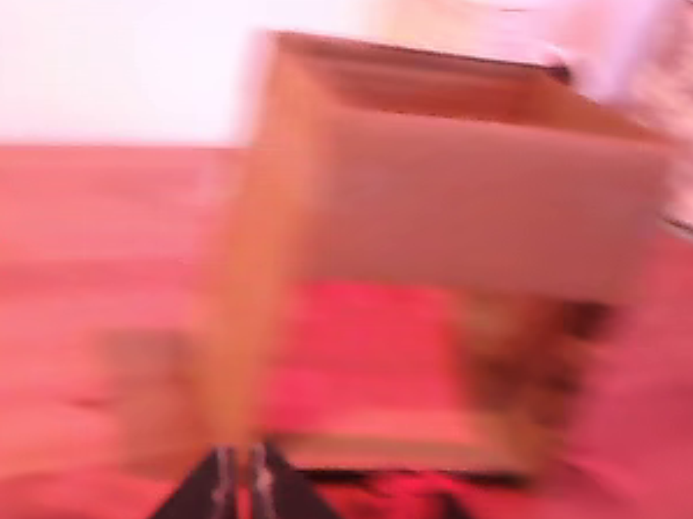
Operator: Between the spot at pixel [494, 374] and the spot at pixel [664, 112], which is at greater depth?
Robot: The spot at pixel [664, 112].
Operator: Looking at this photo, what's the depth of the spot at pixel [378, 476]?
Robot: 0.443 m.
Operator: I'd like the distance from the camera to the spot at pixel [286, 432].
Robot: 0.441 m.
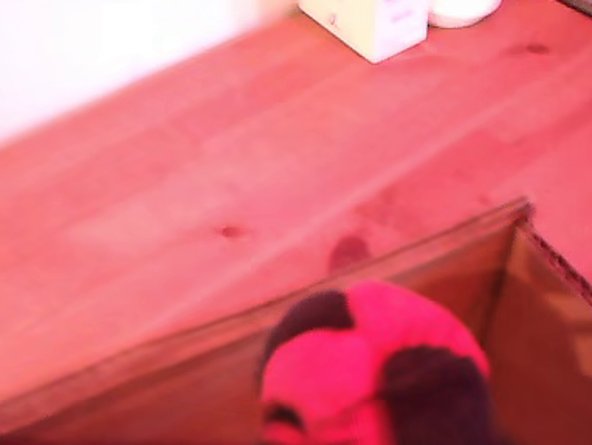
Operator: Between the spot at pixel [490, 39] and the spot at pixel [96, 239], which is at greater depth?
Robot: The spot at pixel [490, 39].
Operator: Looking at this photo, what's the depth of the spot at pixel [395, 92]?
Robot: 0.488 m.
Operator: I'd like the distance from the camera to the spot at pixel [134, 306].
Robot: 0.373 m.
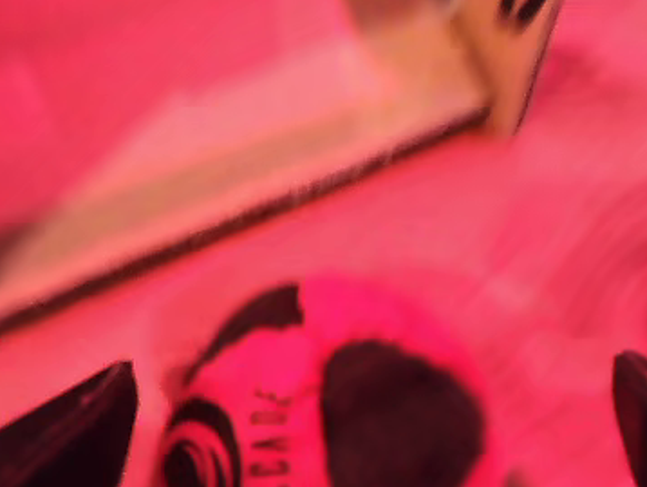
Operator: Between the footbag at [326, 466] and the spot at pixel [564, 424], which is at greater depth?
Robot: The spot at pixel [564, 424].
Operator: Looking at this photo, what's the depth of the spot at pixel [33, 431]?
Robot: 0.105 m.
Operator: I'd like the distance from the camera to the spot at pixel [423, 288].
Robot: 0.181 m.
